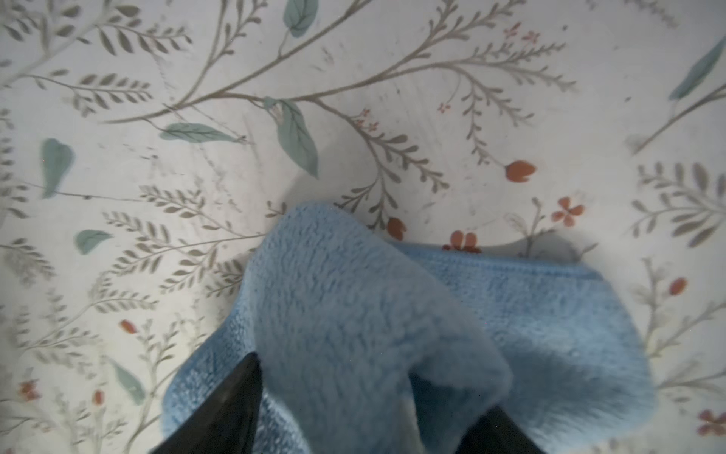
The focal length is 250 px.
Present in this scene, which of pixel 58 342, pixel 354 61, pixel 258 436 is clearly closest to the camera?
pixel 258 436

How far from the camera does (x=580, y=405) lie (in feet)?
0.315

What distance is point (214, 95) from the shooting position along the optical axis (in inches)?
4.61

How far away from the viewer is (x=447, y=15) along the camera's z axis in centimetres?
10.3

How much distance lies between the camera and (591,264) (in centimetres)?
11.0

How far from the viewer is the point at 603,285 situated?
105 millimetres

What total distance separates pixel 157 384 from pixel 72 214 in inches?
3.82

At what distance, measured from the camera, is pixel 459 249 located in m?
0.115

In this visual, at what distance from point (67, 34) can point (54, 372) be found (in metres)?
0.173

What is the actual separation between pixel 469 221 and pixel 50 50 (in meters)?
0.212

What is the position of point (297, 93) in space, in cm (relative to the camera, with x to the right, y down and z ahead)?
(-2.4, -5.4, 11.3)

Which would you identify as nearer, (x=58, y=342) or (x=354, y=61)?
(x=354, y=61)

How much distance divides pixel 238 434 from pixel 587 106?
16.6 centimetres

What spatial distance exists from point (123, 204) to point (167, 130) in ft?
0.143

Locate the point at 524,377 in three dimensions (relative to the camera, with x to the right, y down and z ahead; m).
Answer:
(0.068, 0.057, 0.100)

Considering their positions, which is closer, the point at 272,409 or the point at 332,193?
the point at 272,409

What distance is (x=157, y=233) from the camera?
13.0 cm

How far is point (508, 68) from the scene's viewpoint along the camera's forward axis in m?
0.103

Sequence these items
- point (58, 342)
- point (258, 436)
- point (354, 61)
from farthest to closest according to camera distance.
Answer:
1. point (58, 342)
2. point (354, 61)
3. point (258, 436)

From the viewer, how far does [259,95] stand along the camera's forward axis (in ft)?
0.377

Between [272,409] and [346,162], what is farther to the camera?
[346,162]

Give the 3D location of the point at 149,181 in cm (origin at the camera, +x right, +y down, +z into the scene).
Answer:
(-10.0, -1.9, 12.6)

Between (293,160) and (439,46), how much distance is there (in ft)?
0.252
